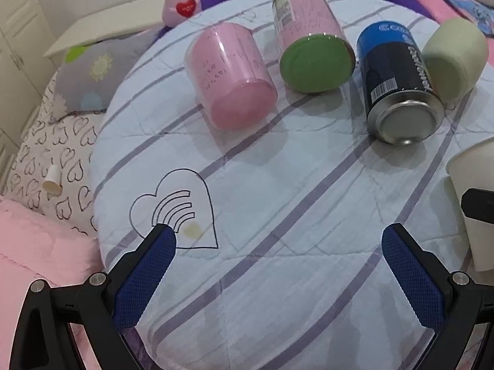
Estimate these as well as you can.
<question>To avoid crossing, the arm entering from the image's left edge should take which object, the small pink can located at x=227, y=71 or the black-and-blue CoolTower can located at x=405, y=111? Answer in JSON.</question>
<answer>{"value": "the small pink can"}</answer>
<question>Trading the positions of the black-and-blue CoolTower can located at x=405, y=111 and the small pink can located at x=227, y=71, which of them, the black-and-blue CoolTower can located at x=405, y=111 or the small pink can located at x=227, y=71, moves to the left? Answer in JSON.</question>
<answer>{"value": "the black-and-blue CoolTower can"}</answer>
